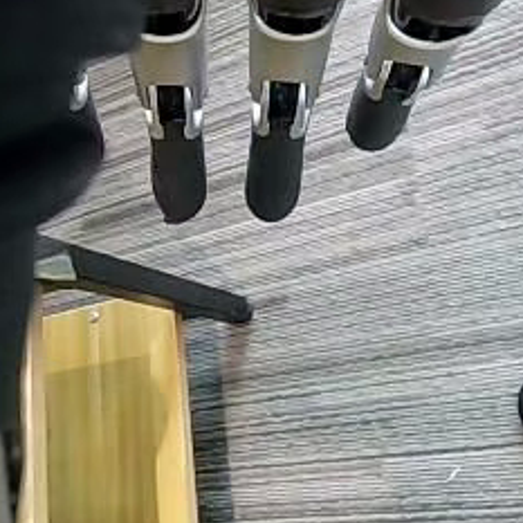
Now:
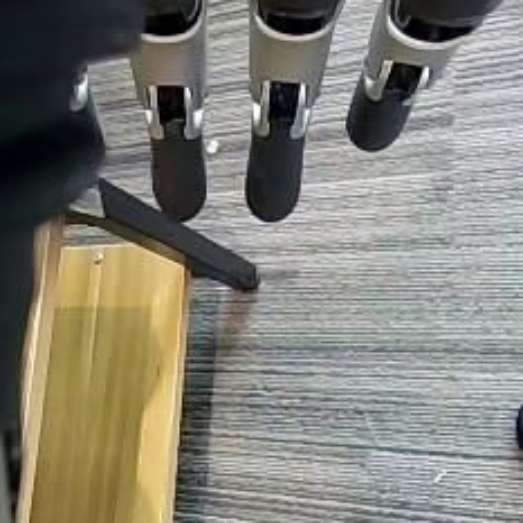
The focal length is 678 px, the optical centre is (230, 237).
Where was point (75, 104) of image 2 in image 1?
on the gripper
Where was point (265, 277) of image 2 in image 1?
[257, 307]
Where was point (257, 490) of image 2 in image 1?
[282, 516]
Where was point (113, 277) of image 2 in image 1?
[110, 332]
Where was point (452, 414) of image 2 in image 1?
[456, 409]
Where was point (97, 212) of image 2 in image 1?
[70, 273]
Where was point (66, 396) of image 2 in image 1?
[83, 453]
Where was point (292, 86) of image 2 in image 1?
on the gripper
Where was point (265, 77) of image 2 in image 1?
on the gripper
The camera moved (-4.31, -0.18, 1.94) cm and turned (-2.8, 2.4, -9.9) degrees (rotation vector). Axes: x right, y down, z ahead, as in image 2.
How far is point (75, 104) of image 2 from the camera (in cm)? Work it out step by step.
In image 1: it moves with the camera, so can't triangulate
Depth ~ 5.9 cm
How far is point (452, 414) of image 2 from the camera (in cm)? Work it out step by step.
In image 1: (456, 409)
Lens distortion: small
With the camera's turn undone = (456, 409) rotated by (2.8, -2.4, 9.9) degrees = (393, 405)
Disparity in x = 393 - 452 = -59 px
Pixels from centre = 393 - 230 = 163 px
Depth = (focal length * move right - pixels from centre * move ahead) / disparity = (678 * (-4.31) - 163 * 1.94) / (-59) = (-2922.18 - 316.22) / (-59) = -3238.4 / (-59) = 54.9 cm
